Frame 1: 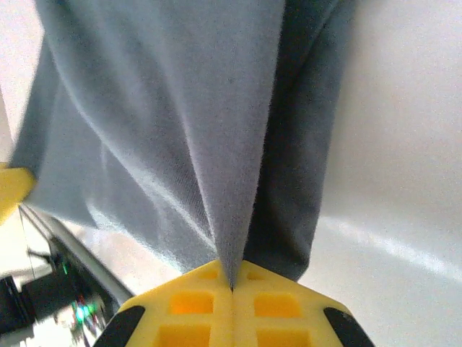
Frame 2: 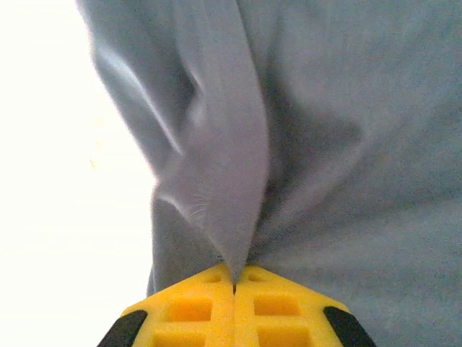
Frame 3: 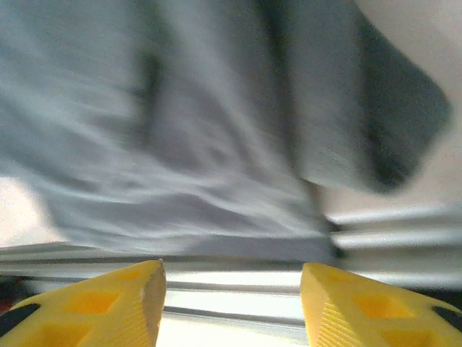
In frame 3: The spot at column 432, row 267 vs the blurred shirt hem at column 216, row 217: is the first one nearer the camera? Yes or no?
yes
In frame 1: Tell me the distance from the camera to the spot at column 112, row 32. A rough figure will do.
~169 mm
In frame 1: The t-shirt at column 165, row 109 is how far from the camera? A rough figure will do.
~147 mm
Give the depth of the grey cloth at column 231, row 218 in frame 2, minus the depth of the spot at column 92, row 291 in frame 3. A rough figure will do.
52 mm
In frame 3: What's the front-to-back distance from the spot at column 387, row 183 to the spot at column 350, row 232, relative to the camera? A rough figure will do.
~20 mm
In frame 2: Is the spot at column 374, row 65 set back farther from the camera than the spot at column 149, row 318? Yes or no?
yes
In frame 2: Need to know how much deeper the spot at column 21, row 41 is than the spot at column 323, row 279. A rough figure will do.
~39 mm
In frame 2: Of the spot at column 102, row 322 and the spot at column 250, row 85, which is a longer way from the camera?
the spot at column 102, row 322
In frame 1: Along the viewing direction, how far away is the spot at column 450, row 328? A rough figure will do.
~105 mm
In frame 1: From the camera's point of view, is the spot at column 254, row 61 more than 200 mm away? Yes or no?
no
